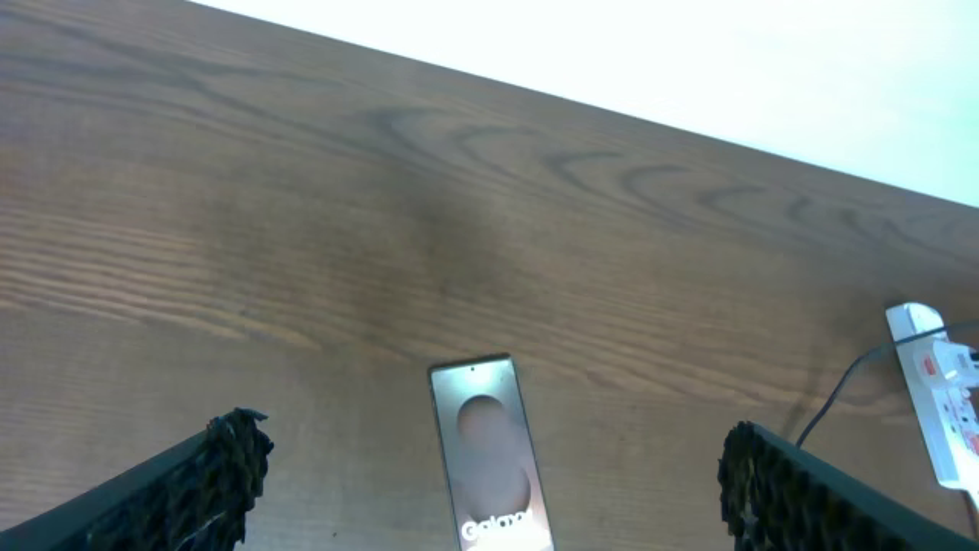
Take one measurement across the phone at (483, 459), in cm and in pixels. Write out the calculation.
Actual span: about 7.7 cm
Edges: (444, 466), (533, 451)
Span in pixels = sqrt((533 - 444)^2 + (466 - 451)^2) = 90 px
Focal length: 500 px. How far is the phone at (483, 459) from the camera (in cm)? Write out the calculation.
Distance = focal length * actual span / span in pixels = 500 * 7.7 / 90 = 42.8 cm
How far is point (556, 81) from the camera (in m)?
0.589
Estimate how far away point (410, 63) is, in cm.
56.7
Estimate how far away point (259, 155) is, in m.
0.473
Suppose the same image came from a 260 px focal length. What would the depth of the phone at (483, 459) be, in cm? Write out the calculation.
Distance = focal length * actual span / span in pixels = 260 * 7.7 / 90 = 22.2 cm
